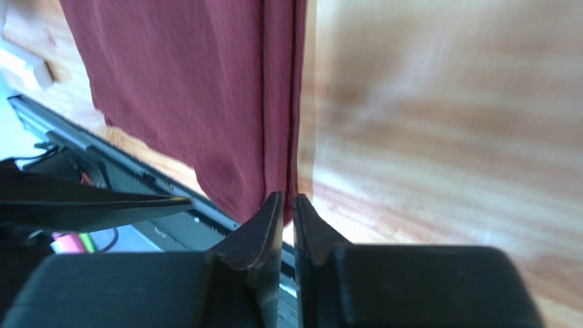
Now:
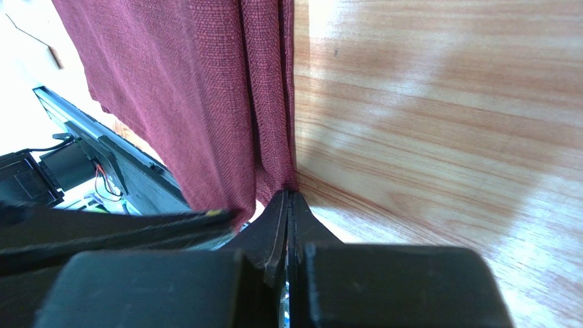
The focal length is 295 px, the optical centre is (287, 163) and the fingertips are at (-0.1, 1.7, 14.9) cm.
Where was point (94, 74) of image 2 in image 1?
[100, 87]
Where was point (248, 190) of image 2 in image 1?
[258, 193]
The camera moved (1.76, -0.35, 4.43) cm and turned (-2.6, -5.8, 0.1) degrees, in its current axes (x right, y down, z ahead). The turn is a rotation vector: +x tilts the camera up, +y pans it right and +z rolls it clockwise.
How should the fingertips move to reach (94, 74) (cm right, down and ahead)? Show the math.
Same point in image 1: (100, 87)
Lens distortion: small
Corrected for the turn = (100, 87) rotated by (2.6, 5.8, -0.1) degrees = (137, 78)
Shift in x = 137 - 94 = 43 px
Pixels from centre = 137 - 287 = -150 px
Depth = (focal length × move right - pixels from centre × move ahead) / shift = (295 × 1.76 - (-150) × 4.43) / 43 = (519.2 - (-664.5)) / 43 = 1183.7 / 43 = 27.5 cm
Right of the camera ≈ -18.3 cm
Down from the camera ≈ -8.3 cm
From the fingertips = (right, down, depth) - fingertips = (-18.3, -8.3, 27.5) - (-0.1, 1.7, 14.9) = (-18.2, -10.0, 12.6) cm
If I closed now, would that point be between the fingertips? no
